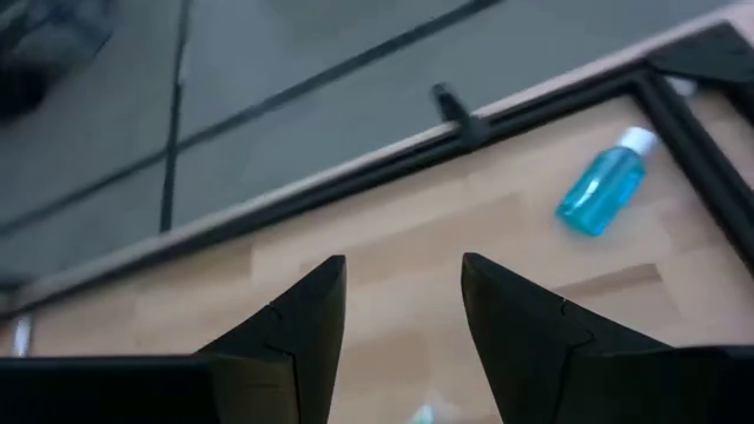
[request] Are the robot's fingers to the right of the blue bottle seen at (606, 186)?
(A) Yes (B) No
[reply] (B)
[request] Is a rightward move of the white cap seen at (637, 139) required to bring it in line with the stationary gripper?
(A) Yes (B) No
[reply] (B)
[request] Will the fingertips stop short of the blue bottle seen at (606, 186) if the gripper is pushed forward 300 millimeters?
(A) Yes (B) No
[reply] (B)
